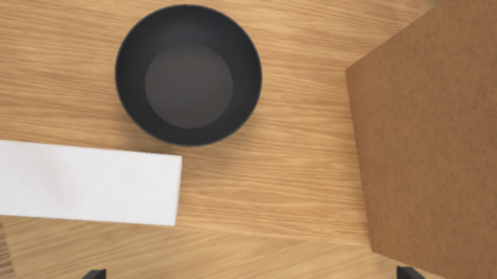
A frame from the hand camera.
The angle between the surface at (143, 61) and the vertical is 41 deg.
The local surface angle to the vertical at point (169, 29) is 34 deg.
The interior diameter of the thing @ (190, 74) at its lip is 9.8 cm.
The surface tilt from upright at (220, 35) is 33 deg.
